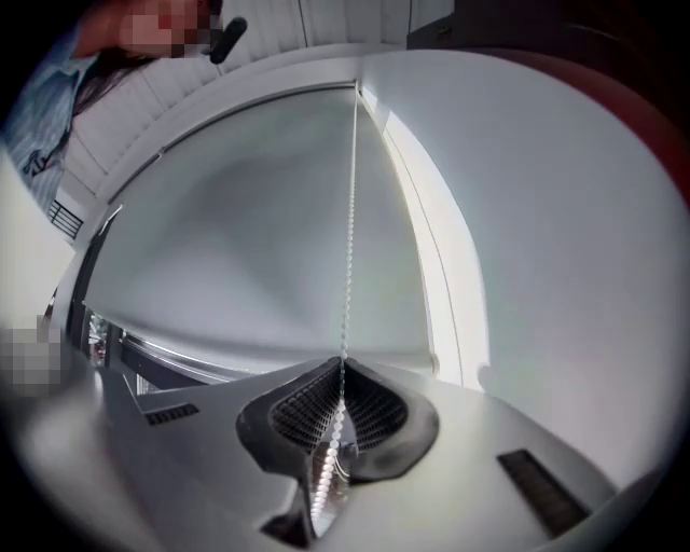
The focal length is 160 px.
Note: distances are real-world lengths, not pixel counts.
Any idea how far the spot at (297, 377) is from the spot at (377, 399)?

4 centimetres

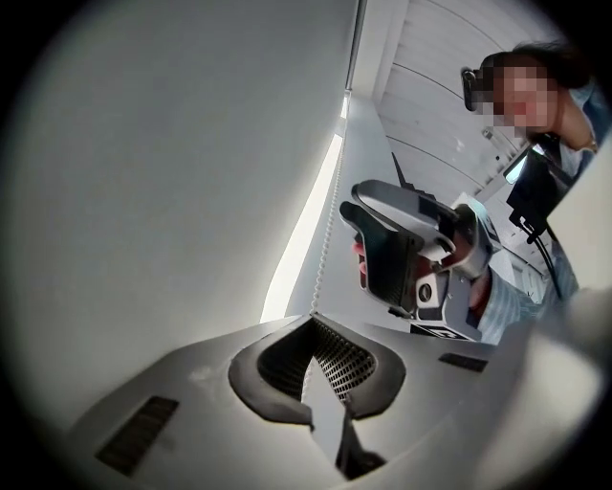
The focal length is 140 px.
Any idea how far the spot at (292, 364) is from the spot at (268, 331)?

3 centimetres

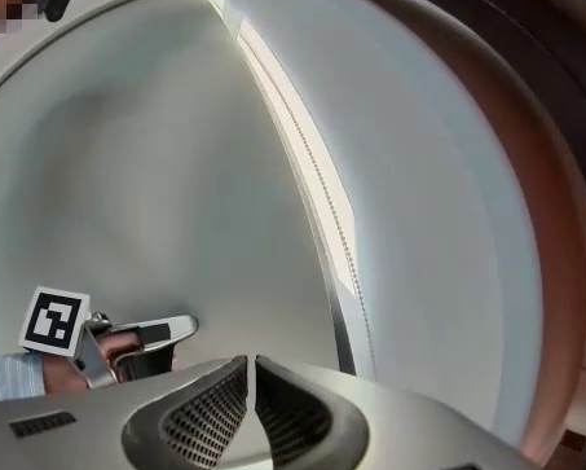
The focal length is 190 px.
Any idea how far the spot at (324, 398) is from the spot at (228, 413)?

5 centimetres

